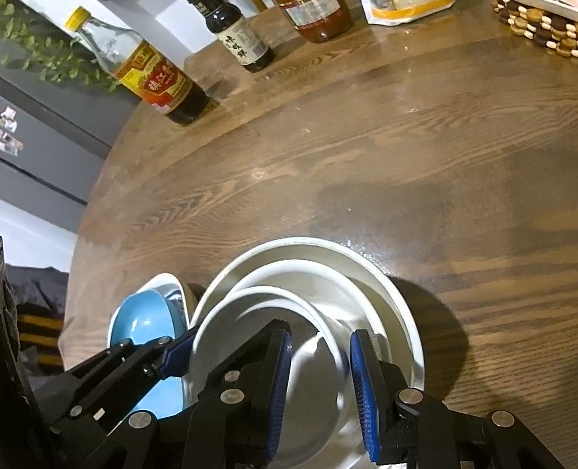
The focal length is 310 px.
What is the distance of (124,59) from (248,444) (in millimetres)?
396

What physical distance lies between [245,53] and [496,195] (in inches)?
12.70

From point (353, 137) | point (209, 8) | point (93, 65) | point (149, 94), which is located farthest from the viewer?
point (93, 65)

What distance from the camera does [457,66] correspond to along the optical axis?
0.695ft

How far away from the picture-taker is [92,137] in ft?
3.428

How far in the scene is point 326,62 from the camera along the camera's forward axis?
0.299m

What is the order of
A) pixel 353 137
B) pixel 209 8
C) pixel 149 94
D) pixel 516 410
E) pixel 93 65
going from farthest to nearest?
pixel 93 65, pixel 149 94, pixel 209 8, pixel 353 137, pixel 516 410

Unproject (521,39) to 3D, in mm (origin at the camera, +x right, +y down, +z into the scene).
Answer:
(212, -195, 186)

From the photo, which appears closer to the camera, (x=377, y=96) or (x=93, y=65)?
(x=377, y=96)

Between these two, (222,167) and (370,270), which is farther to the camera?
(222,167)

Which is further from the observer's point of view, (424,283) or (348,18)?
(348,18)

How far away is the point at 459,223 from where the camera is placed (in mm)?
170

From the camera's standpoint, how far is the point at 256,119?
0.317 meters

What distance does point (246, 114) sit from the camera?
1.090 feet

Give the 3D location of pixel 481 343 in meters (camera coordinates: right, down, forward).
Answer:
(0.106, 0.059, 0.138)

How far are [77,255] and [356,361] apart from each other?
582 mm

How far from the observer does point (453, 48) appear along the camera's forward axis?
8.72 inches

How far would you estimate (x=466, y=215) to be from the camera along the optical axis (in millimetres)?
169

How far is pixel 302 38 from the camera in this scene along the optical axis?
0.348 metres

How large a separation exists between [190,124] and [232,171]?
15.5cm

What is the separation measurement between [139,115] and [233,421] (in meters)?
0.657

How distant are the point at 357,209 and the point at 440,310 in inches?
3.56

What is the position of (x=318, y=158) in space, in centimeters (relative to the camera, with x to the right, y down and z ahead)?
(2.3, -6.3, 24.9)
